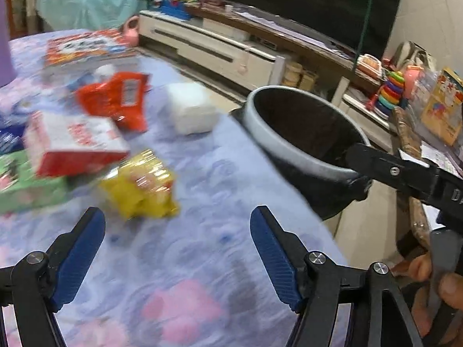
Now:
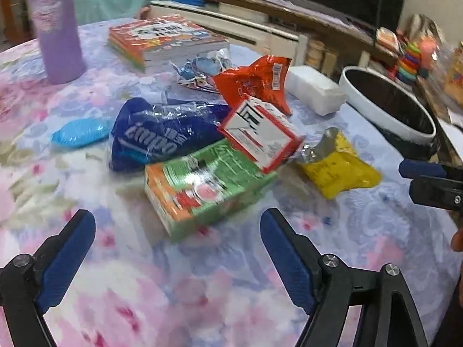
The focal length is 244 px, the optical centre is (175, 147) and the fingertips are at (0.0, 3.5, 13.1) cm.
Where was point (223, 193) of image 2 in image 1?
[10, 187]
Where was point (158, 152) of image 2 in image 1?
out of view
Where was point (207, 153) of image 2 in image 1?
[21, 154]
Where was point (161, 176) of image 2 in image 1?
out of view
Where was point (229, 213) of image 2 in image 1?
[34, 206]
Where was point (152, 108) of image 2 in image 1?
out of view
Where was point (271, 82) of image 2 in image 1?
[120, 98]
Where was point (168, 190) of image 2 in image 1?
out of view
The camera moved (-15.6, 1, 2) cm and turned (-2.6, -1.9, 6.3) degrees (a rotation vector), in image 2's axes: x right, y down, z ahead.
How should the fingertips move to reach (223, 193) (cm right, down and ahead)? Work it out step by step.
Match in image 1: (10, 187)
Lens distortion: too large to triangulate
Depth ~ 15.3 cm
Right of the camera = (x - centre x) * depth / focal length = (223 - 175) * 15.3 / 244 = 3.0 cm
Down from the camera = (y - centre y) * depth / focal length = (193 - 147) * 15.3 / 244 = 2.9 cm
Offset = (right, down, depth) - fingertips = (3.0, 2.9, 15.3) - (0.0, 3.5, 13.1) = (3.0, -0.6, 2.2) cm
Between the fingers? no
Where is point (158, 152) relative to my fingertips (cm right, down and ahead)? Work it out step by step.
Match in image 1: out of view, so can't triangulate
Depth ~ 18.3 cm
Right of the camera = (x - centre x) * depth / focal length = (158 - 175) * 18.3 / 244 = -1.3 cm
Down from the camera = (y - centre y) * depth / focal length = (152 - 147) * 18.3 / 244 = 0.4 cm
Offset = (right, down, depth) - fingertips = (-1.3, 0.4, 18.3) - (0.0, 3.5, 13.1) = (-1.3, -3.1, 5.2) cm
Between the fingers? no
